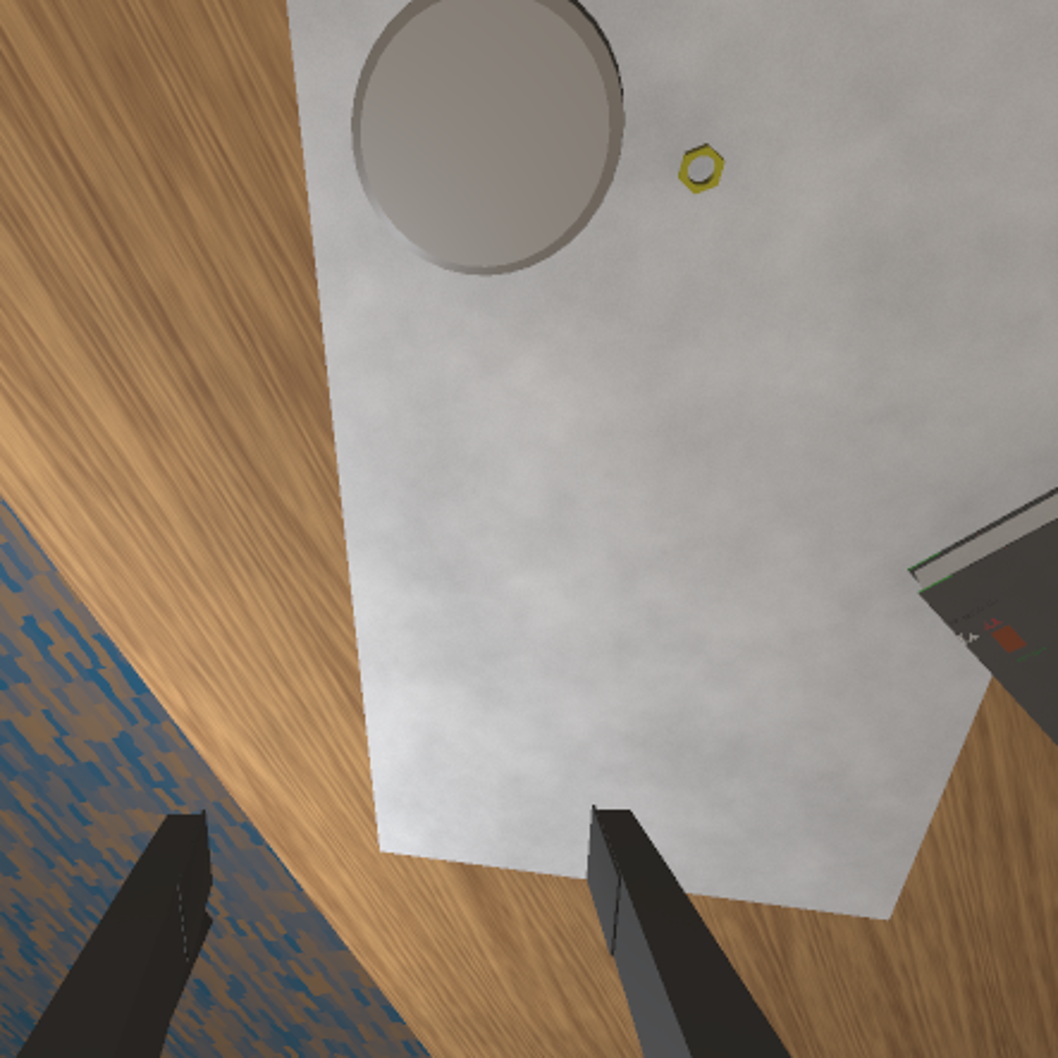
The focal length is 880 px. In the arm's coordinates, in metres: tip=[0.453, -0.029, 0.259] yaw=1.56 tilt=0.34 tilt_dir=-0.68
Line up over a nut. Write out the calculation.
Nut: pixel (712, 177)
Going straight down, the gripper lands at: (514, 391)
Offset right in the picture ≈ 0.060 m
Offset up in the picture ≈ 0.083 m
Picture right, in the arm's axes = (cos(yaw), sin(yaw)) = (cos(1.56), sin(1.56)) = (0.011, 1.000)
Picture up, in the arm's axes = (-sin(yaw), cos(yaw)) = (-1.000, 0.011)
Move = offset right × picture right + offset up × picture up = 0.060 × (0.011, 1.000) + 0.083 × (-1.000, 0.011) = (-0.082, 0.061) m
Goal = tip + move = (0.453, -0.029) + (-0.082, 0.061) = (0.371, 0.032) m
Distance to move = √((-0.082)² + 0.061²) = 0.102 m
Already lined up (within 0.02 m)? 0.102 ≥ 0.02, so no
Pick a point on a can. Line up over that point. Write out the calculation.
Can: pixel (488, 130)
Going straight down, the gripper lands at: (514, 391)
Offset right in the picture ≈ -0.011 m
Offset up in the picture ≈ 0.099 m
Picture right, in the arm's axes = (cos(yaw), sin(yaw)) = (cos(1.56), sin(1.56)) = (0.011, 1.000)
Picture up, in the arm's axes = (-sin(yaw), cos(yaw)) = (-1.000, 0.011)
Move = offset right × picture right + offset up × picture up = -0.011 × (0.011, 1.000) + 0.099 × (-1.000, 0.011) = (-0.099, -0.010) m
Goal = tip + move = (0.453, -0.029) + (-0.099, -0.010) = (0.354, -0.039) m
Distance to move = √((-0.099)² + (-0.010)²) = 0.100 m
Already lined up (within 0.02 m)? 0.100 ≥ 0.02, so no
